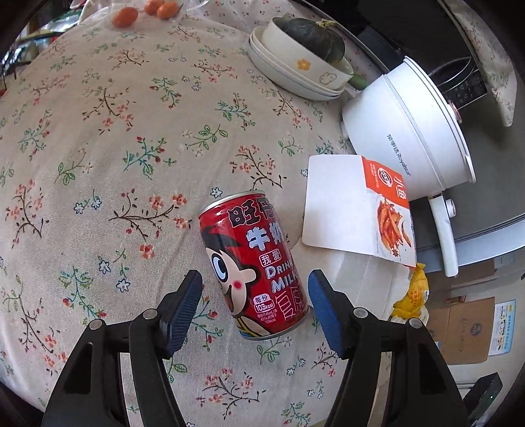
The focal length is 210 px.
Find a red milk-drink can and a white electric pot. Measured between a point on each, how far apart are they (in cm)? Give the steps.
Red milk-drink can: pixel (256, 263), depth ≈ 11.1 cm
White electric pot: pixel (404, 138), depth ≈ 20.1 cm
Offset across the image ≈ 23.6 cm
Depth offset = 20.1 − 11.1 = 9.0 cm
Straight-line distance = √(offset across the image² + depth offset²) = √(23.6² + 9.0²) = 25.3 cm
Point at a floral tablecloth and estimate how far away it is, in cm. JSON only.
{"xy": [131, 158], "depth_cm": 13.3}
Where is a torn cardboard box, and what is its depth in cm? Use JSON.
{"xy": [354, 210], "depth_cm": 18.3}
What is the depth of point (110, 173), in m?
0.122
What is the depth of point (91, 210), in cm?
11.0
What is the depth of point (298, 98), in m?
0.255
